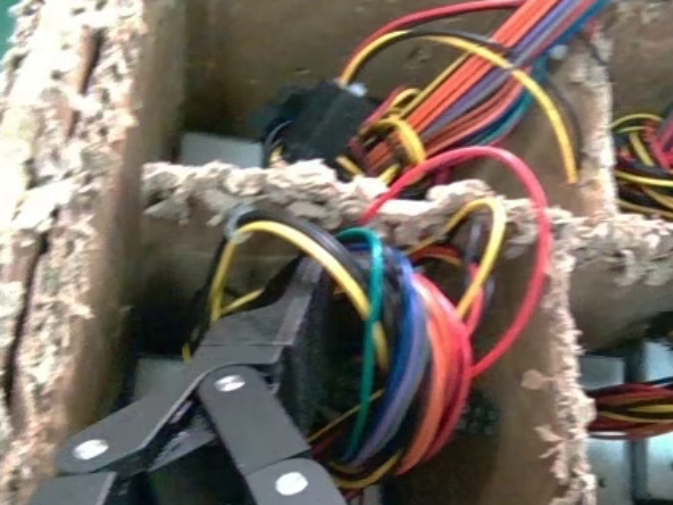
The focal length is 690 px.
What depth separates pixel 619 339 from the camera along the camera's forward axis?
25.8 centimetres

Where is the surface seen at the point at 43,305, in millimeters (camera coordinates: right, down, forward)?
(-50, 9, 131)

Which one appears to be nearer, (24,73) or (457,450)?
(24,73)

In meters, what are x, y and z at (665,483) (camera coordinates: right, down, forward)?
(0.130, 0.092, 0.256)

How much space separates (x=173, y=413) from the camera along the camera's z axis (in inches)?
4.21

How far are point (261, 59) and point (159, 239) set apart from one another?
10.6 cm

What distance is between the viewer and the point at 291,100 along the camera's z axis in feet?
0.640

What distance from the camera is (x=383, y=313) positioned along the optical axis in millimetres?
143

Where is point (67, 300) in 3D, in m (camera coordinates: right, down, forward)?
(-0.048, 0.009, 0.136)

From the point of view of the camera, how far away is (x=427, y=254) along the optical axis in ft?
0.576

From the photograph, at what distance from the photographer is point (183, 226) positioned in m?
0.166

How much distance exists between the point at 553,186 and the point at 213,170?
0.323 ft

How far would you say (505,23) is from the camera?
18.2 cm

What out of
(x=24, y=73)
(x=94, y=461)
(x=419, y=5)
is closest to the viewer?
(x=94, y=461)

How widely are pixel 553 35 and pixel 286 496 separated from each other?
0.144 metres

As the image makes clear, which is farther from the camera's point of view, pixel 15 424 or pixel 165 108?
pixel 165 108

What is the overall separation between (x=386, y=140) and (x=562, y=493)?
11.1 cm

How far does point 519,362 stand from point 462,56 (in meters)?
0.087

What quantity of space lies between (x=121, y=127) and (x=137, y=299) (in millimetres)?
55

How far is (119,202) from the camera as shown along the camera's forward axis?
0.536ft

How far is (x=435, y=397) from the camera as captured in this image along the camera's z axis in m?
0.144

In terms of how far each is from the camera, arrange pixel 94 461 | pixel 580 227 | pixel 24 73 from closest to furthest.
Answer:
pixel 94 461 → pixel 24 73 → pixel 580 227

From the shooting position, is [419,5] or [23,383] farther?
[419,5]
